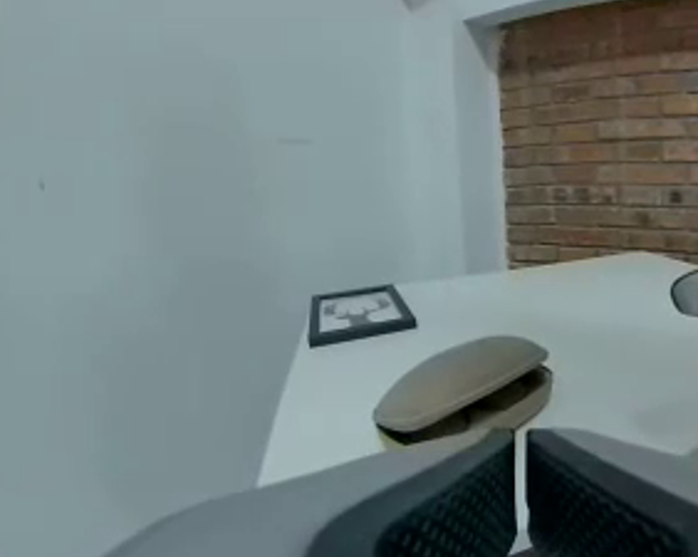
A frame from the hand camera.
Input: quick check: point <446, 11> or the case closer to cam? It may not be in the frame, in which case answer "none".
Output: Should be the case.
